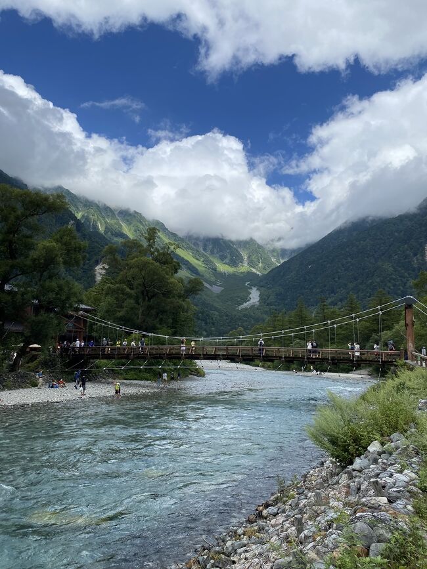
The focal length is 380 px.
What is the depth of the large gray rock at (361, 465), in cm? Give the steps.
Edge pixels: (352, 465), (370, 465)
Real span ≈ 34.3 cm
Span in pixels = 370 - 352 = 18 px
Depth = focal length × real span / span in pixels = 380 × 34.3 / 18 = 724.1 cm
